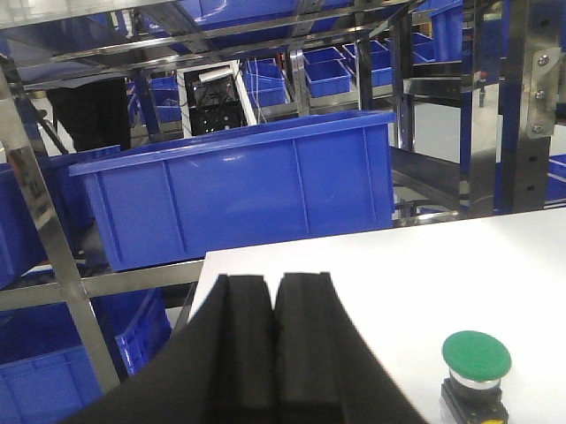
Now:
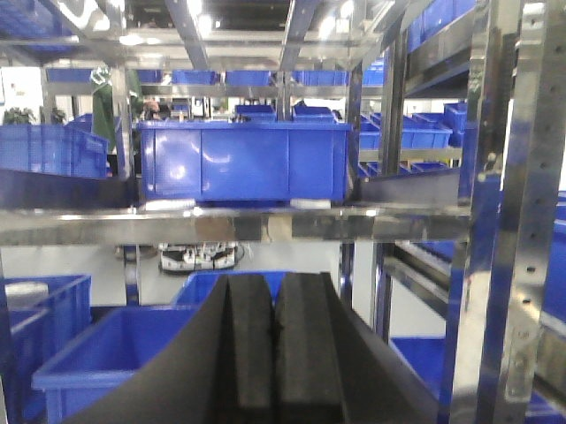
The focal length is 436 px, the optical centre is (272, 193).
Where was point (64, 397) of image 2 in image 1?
[103, 182]
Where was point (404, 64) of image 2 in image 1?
out of view
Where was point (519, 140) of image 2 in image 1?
out of view
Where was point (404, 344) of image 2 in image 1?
hidden
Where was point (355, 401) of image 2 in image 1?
on the gripper
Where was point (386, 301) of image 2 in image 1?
[408, 127]
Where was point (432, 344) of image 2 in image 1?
hidden
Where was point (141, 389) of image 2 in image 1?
on the gripper
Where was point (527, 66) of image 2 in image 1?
out of view
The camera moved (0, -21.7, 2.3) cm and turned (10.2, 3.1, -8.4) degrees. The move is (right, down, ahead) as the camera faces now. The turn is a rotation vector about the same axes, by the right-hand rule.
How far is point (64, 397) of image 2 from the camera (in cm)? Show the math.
Same point in image 1: (103, 182)
Lens distortion: small
Corrected for the turn = (103, 182) rotated by (-10.2, -3.1, 8.4) degrees = (72, 233)
Disparity in y = 233 - 397 = -164 px
Pixels from centre = 233 - 193 = 40 px
Depth = (focal length · move down - pixels from centre · move ahead) / disparity = (436 · (-21.7) - 40 · 2.3) / (-164) = (-9461.2 - 92) / (-164) = -9553.2 / (-164) = 58.3 cm
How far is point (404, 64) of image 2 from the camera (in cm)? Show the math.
Same point in image 1: out of view, so can't triangulate
Estimated depth ≈ 112.3 cm
